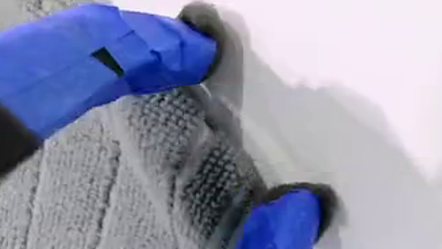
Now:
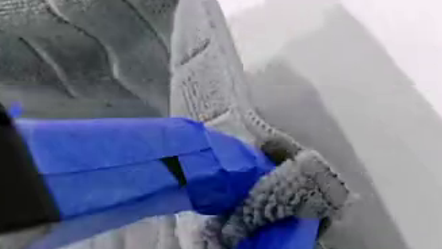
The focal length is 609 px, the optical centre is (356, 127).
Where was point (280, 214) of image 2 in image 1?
moved
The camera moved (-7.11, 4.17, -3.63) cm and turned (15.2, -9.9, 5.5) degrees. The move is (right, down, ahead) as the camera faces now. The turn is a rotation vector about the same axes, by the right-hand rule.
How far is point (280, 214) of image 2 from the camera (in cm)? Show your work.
In image 1: it moved, so can't triangulate
Depth ≈ 12.3 cm
